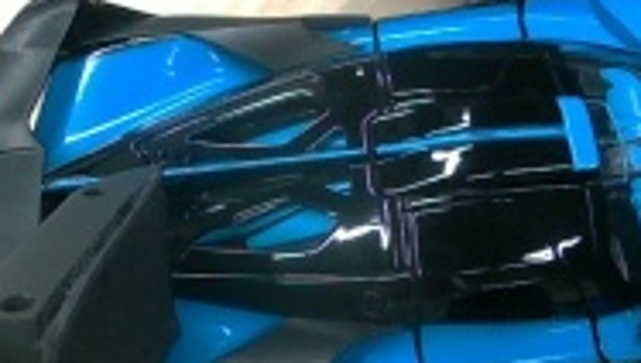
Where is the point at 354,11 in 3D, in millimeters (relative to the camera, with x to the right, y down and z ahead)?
(7, -36, 157)

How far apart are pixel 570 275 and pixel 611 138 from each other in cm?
2.1

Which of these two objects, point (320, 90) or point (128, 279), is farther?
point (320, 90)

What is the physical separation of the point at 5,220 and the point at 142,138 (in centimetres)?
2.0

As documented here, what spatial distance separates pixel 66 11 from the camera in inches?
4.17

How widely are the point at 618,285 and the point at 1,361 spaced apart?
0.232ft

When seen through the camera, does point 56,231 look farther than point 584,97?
No

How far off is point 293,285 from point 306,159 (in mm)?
17

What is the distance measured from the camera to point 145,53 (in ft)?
0.345

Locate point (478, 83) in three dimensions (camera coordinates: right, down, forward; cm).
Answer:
(2.2, -1.4, 10.4)

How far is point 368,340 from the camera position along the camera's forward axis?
0.299 feet

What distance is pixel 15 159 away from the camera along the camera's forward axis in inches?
3.84

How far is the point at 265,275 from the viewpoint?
9.4 cm

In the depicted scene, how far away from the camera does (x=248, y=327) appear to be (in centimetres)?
9.2

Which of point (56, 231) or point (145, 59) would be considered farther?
point (145, 59)

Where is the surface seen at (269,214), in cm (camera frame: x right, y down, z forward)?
(-0.7, 0.4, 9.6)

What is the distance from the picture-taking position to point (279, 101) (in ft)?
0.337

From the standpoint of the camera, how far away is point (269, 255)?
0.310 feet

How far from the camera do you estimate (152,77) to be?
104mm

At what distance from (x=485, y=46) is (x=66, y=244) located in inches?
2.56

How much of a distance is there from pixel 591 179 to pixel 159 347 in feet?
0.192
